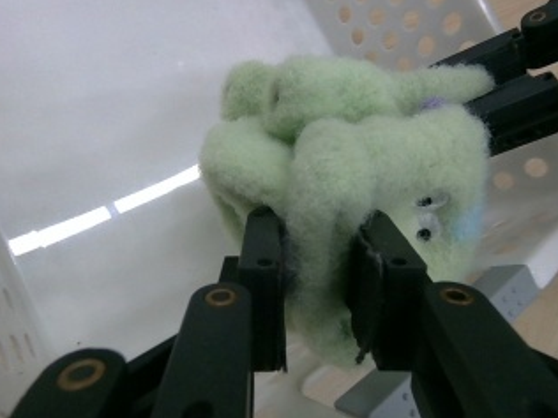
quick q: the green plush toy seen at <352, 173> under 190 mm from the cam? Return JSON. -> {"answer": true}
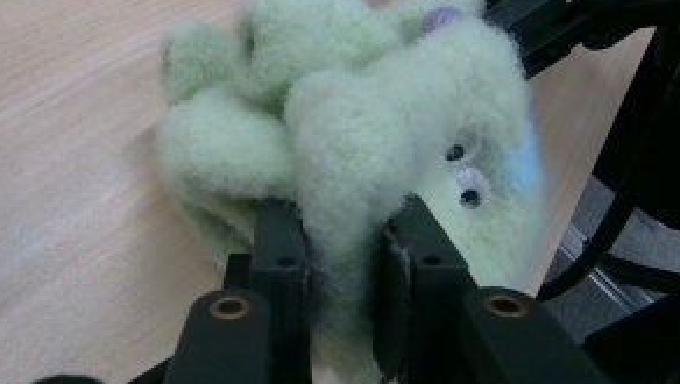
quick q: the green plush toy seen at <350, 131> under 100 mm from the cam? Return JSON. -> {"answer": true}
